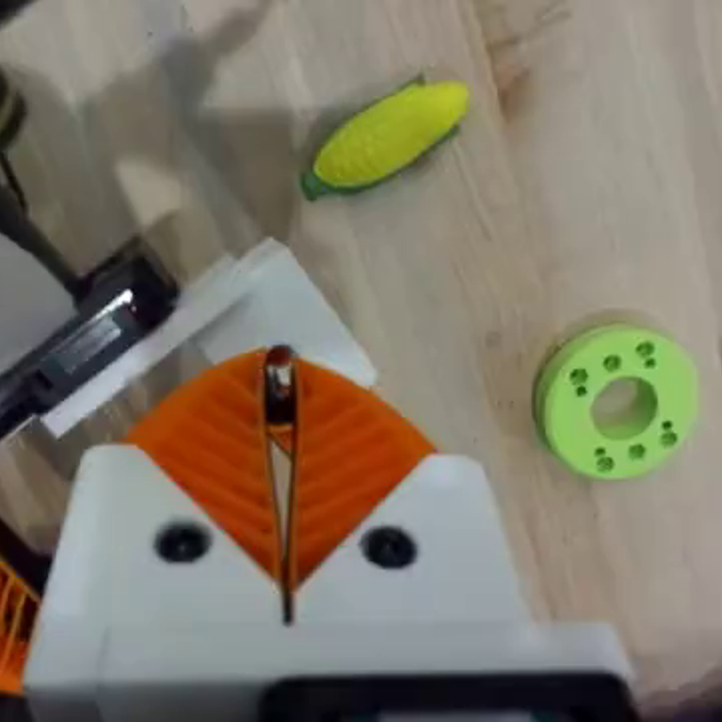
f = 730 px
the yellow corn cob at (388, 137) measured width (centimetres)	3.6
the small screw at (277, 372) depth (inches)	7.4
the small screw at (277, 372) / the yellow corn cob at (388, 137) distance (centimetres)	20.5
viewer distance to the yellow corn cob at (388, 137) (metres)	0.352
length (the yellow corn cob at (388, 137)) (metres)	0.095
